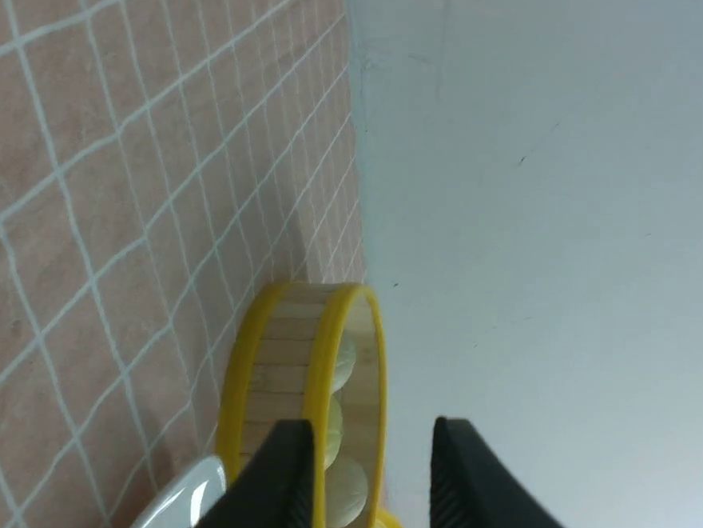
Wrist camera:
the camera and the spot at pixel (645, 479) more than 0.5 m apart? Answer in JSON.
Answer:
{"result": true}
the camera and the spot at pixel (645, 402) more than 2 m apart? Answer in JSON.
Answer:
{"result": false}
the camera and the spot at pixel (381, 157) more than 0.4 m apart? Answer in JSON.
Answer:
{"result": true}
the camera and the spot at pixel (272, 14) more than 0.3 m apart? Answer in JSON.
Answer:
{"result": true}
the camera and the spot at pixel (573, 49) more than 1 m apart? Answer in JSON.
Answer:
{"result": false}
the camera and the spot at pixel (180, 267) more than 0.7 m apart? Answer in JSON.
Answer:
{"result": false}
